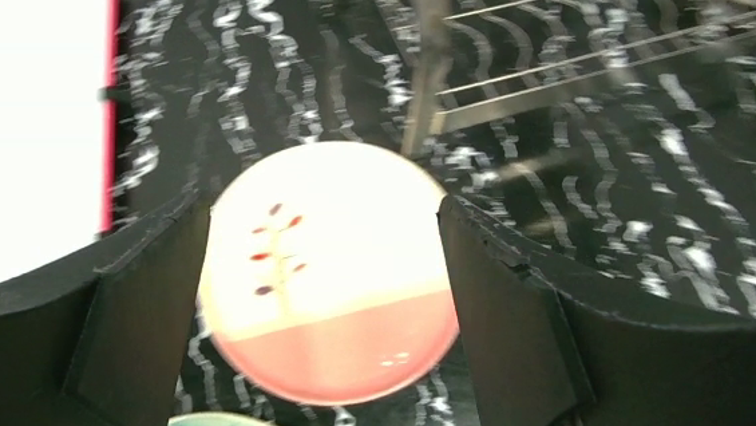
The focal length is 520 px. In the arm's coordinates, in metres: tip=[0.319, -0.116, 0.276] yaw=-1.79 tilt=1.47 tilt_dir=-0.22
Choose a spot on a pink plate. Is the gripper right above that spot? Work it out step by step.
Pink plate: pixel (327, 303)
Going straight down, the gripper lands at: (334, 382)
Gap right in the image ≈ -0.005 m
Gap up in the image ≈ 0.055 m
Image right, in the arm's axes = (cos(yaw), sin(yaw)) = (cos(-1.79), sin(-1.79)) = (-0.217, -0.976)
Image up, in the arm's axes = (-sin(yaw), cos(yaw)) = (0.976, -0.217)
Move = gap right × image right + gap up × image up = -0.005 × (-0.217, -0.976) + 0.055 × (0.976, -0.217) = (0.055, -0.007) m
Goal = tip + move = (0.319, -0.116) + (0.055, -0.007) = (0.374, -0.123) m
Length of the move = √(0.055² + (-0.007)²) = 0.055 m
Lined up (within 0.02 m)? 0.055 ≥ 0.02, so no
